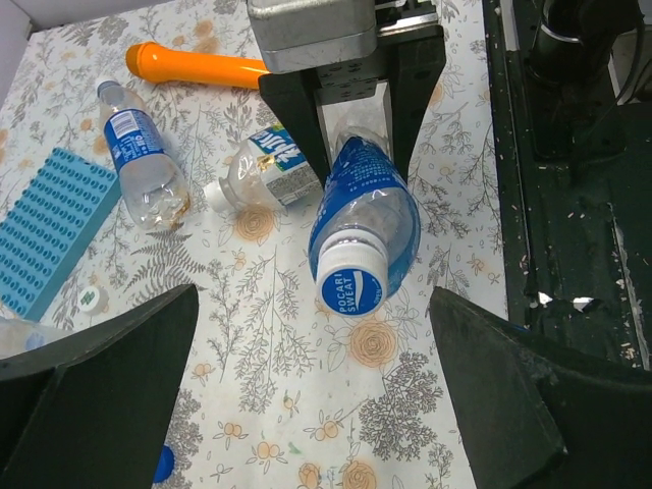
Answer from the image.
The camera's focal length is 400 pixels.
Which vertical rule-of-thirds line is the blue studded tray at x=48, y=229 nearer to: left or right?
Left
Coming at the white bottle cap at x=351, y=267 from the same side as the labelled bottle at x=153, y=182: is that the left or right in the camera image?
Left
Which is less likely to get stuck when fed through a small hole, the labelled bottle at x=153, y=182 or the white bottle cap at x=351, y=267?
The white bottle cap
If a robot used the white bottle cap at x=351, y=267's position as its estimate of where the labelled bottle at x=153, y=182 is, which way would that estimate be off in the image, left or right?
Right
